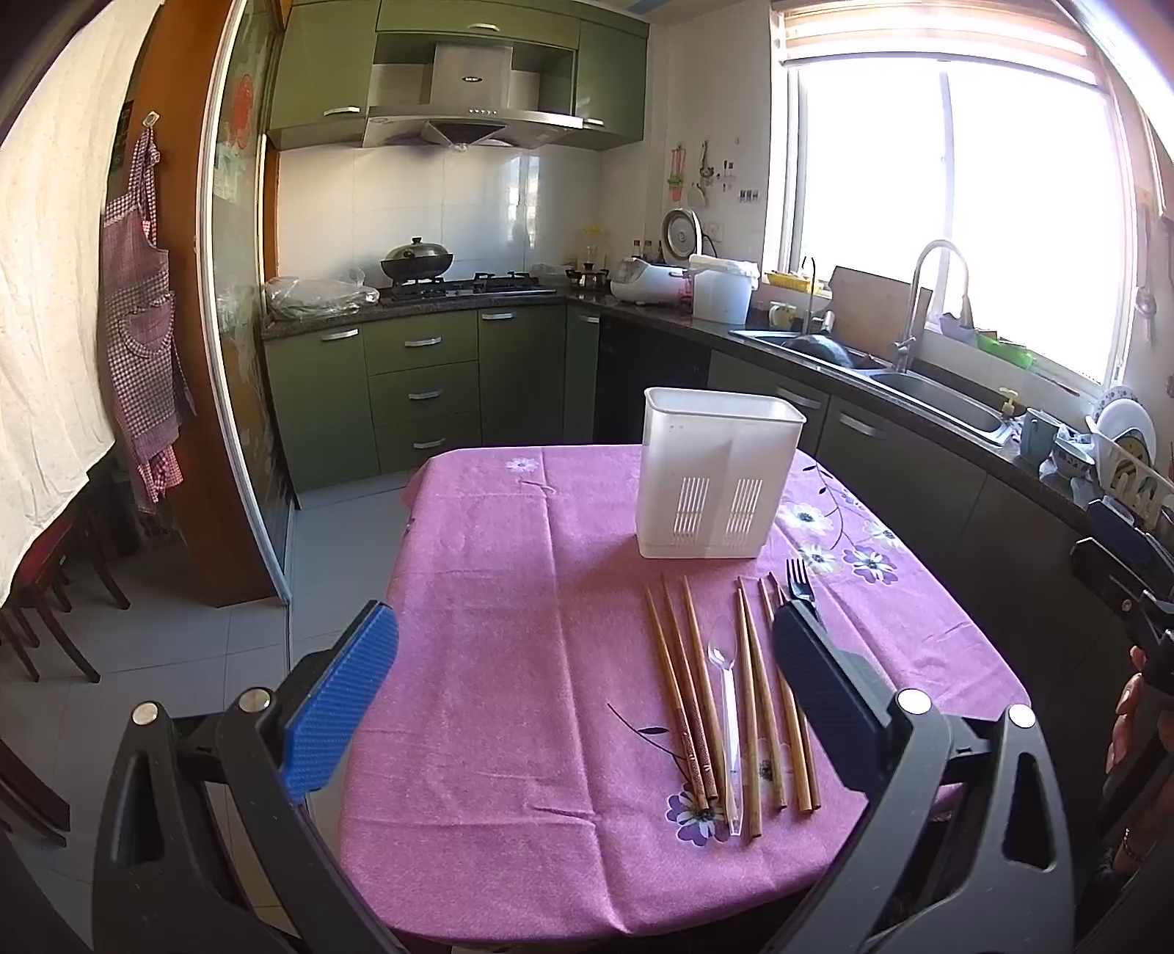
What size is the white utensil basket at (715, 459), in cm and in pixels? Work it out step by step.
Actual size: about 16.4 cm
Edges: (714, 557), (726, 392)
Size in the image = sqrt((726 - 714)^2 + (557 - 392)^2) = 165 px
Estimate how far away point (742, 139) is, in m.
1.399
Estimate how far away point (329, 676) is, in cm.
7.7
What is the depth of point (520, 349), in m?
1.871
